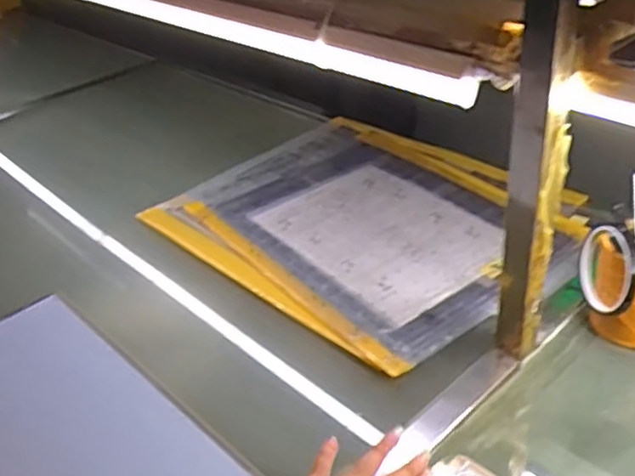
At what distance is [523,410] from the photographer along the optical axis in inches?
23.98

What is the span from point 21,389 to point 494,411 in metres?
0.483

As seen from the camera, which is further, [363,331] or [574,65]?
[363,331]

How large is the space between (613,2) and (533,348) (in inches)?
12.65

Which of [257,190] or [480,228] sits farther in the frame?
[257,190]

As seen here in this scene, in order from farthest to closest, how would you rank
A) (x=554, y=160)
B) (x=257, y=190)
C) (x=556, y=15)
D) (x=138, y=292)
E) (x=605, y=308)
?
(x=138, y=292)
(x=257, y=190)
(x=605, y=308)
(x=554, y=160)
(x=556, y=15)

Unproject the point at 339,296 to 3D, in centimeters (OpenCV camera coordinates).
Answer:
(2.5, 6.6, 75.4)

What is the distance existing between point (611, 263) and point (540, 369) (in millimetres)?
121

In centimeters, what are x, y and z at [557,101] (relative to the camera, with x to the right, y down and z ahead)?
(18.3, -10.4, 51.3)

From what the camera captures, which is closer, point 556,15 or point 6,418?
point 556,15

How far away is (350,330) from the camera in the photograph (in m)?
0.702

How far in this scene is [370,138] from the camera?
1063 millimetres

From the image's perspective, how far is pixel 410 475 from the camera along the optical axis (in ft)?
1.780

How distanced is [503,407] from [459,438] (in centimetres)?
5.7

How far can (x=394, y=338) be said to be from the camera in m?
0.685

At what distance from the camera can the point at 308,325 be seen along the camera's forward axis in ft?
2.419

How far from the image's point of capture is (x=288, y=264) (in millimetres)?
806

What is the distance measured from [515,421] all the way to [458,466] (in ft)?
0.248

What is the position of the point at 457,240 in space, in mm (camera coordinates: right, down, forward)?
(171, 4, 817)

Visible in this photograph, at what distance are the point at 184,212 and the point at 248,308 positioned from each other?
8.52 inches

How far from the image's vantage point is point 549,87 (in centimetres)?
50.2

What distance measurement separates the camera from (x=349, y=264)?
2.613 feet

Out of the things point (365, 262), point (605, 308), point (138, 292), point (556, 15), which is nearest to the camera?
point (556, 15)
